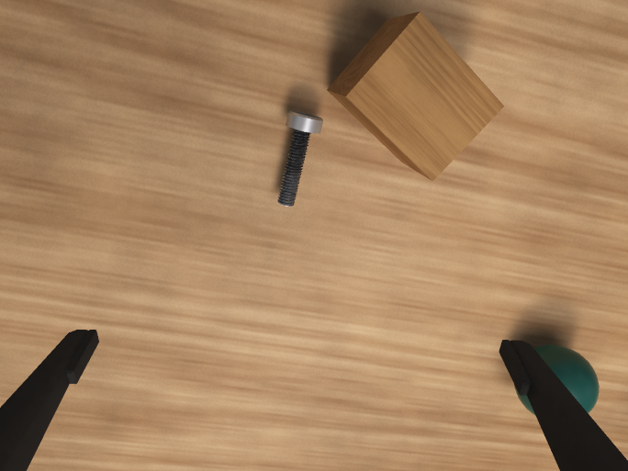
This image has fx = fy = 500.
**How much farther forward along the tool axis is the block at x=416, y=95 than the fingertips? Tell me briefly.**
3.3 inches in the pointing direction.

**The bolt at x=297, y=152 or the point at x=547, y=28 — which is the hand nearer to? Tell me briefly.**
Looks like the bolt at x=297, y=152.

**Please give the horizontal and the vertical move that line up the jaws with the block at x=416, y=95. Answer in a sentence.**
Go 1.6 inches to the right and 1.8 inches up.

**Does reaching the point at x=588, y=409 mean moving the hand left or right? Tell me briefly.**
Should be right.

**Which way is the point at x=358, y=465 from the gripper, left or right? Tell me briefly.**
Right, as far as I can tell.

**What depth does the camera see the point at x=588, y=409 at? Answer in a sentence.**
Its depth is about 9.8 inches.

